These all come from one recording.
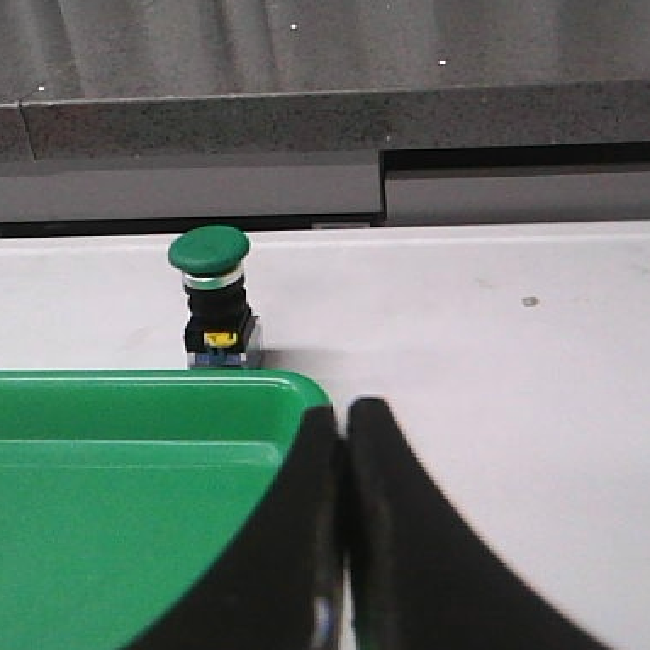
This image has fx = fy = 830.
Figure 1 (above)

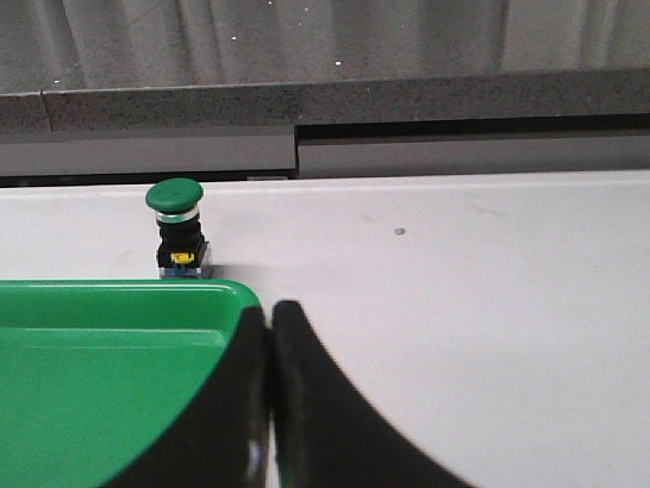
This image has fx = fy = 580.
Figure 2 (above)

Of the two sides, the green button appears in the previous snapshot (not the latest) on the left.
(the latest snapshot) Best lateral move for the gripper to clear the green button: right.
